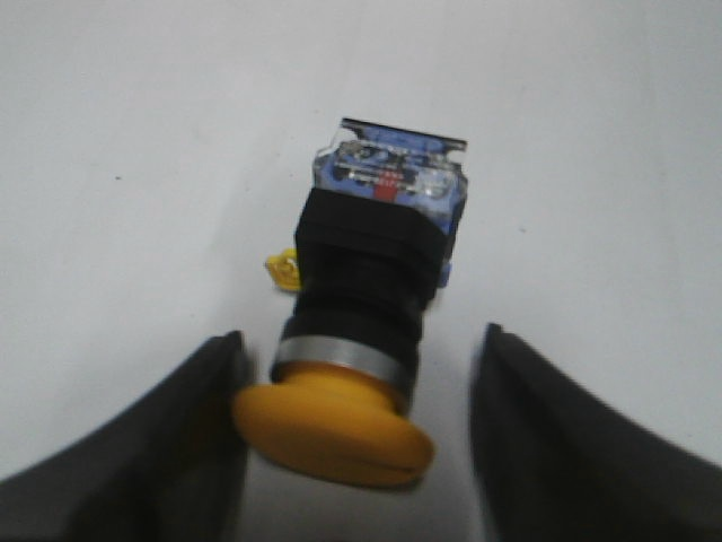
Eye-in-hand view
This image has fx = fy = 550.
**Question:** Note to self: check how much farther the surface at (x=521, y=89) is from the camera than the surface at (x=669, y=361).
**Answer:** Roughly 5.3 cm.

**Question:** Is the separation between the surface at (x=379, y=400) and the camera under 6.9 cm?
**Answer:** No.

**Question:** What depth would a depth sensor at the camera report for the surface at (x=281, y=155)?
**Answer:** Roughly 17.6 cm.

**Question:** The surface at (x=265, y=525) is how far from the camera?
**Answer:** Roughly 11.9 cm.

**Question:** depth of the surface at (x=175, y=431)
**Answer:** Roughly 8.5 cm.

**Question:** How far off is the surface at (x=560, y=395) from whoever took this picture?
**Answer:** Roughly 9.1 cm.

**Question:** Measure the surface at (x=379, y=400) to the surface at (x=265, y=525), straight line.
**Answer:** Roughly 4.2 cm.

**Question:** If you stretched a string from the surface at (x=521, y=89) straight to the surface at (x=669, y=361), how long would it be?
**Answer:** Roughly 10.1 cm.

